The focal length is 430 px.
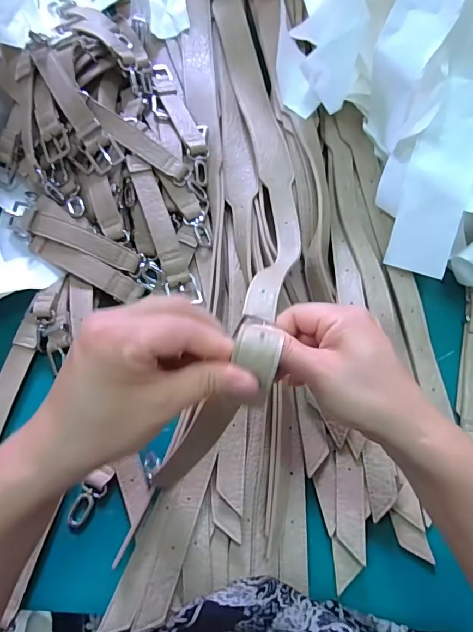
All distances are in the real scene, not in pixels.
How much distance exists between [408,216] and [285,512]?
1.002 ft

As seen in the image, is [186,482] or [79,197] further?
[79,197]

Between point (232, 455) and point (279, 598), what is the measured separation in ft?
0.374

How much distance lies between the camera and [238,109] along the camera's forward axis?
510 millimetres

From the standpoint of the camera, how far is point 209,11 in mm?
588

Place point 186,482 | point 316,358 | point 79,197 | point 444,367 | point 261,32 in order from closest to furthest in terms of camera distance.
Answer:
point 316,358
point 186,482
point 444,367
point 79,197
point 261,32

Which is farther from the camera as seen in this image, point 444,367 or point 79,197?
point 79,197

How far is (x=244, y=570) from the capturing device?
36.4 centimetres

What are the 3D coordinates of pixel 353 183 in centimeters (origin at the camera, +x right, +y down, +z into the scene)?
(13.1, -14.9, 47.8)

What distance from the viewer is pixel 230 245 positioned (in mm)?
455

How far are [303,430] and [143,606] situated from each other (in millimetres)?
198

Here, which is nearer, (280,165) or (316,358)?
(316,358)

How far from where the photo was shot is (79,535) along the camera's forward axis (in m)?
0.384

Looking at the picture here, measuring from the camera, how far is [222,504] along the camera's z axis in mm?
368

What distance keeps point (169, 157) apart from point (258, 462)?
0.327 meters

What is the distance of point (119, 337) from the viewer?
0.652 ft

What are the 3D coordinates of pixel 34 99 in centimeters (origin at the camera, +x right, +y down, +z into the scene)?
(-22.4, -23.9, 47.2)

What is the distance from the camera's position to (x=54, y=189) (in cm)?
47.9

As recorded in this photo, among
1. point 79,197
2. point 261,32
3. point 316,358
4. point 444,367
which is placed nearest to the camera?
point 316,358

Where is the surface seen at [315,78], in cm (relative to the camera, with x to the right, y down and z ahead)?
(8.3, -24.8, 44.7)

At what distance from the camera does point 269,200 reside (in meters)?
0.448

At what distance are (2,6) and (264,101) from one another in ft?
1.016

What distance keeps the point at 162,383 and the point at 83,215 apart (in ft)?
1.061
